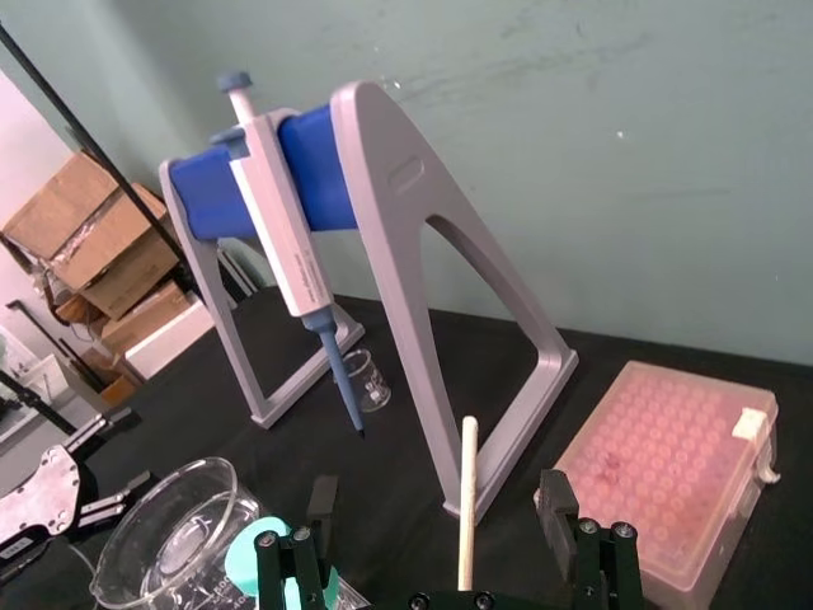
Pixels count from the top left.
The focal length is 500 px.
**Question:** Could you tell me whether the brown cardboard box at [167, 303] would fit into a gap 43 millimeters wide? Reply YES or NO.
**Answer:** NO

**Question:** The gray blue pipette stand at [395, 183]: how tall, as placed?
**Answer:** 267 millimeters

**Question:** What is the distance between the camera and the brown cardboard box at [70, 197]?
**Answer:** 1590 millimeters

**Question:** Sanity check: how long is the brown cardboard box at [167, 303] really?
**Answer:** 291 millimeters

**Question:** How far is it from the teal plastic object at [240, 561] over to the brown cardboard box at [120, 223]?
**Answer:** 1719 millimeters

